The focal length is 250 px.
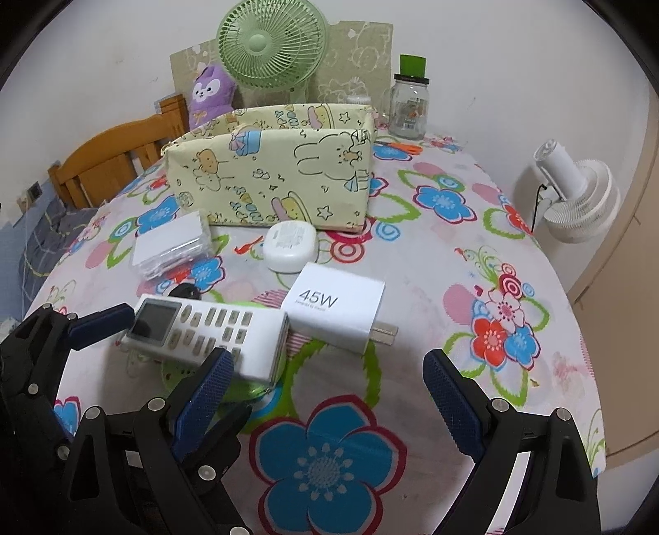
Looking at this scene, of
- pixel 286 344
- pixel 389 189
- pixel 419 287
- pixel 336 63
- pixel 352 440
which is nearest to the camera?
pixel 352 440

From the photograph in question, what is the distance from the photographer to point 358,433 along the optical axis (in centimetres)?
12.3

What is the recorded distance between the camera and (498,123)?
0.474m

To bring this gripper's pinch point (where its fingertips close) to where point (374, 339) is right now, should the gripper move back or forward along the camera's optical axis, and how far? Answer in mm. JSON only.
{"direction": "forward", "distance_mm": 33}

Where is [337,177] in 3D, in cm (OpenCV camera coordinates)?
(0.7, -8.2, 18.8)

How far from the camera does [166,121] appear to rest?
51.2cm

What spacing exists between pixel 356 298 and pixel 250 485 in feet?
0.422

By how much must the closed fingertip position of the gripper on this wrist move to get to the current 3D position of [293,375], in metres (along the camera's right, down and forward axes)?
(-0.022, 0.021, 0.018)

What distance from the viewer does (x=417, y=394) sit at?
136mm

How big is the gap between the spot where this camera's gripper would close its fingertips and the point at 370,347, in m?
0.040

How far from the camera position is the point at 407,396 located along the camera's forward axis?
13.6cm

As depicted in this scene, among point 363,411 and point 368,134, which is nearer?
point 363,411

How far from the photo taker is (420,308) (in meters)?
0.178

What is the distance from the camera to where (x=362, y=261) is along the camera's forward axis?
0.691ft

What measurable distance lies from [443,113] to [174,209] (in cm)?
64.1

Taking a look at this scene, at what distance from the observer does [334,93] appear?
19.87 inches

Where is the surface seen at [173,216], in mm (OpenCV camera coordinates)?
(-201, -85, 279)

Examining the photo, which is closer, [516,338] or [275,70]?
[516,338]

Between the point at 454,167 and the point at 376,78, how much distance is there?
0.336 meters

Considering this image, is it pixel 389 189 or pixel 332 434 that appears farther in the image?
pixel 389 189

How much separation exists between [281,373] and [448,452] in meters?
0.112

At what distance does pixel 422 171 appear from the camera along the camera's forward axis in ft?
1.092

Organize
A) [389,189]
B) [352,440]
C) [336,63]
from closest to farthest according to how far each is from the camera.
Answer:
[352,440]
[389,189]
[336,63]

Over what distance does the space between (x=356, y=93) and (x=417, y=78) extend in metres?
0.202

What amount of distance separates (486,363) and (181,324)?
204 mm

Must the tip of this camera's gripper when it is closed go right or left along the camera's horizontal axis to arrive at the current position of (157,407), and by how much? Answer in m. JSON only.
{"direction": "left", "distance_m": 0.060}

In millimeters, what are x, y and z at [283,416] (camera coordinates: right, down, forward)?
(-25, 78, 130)
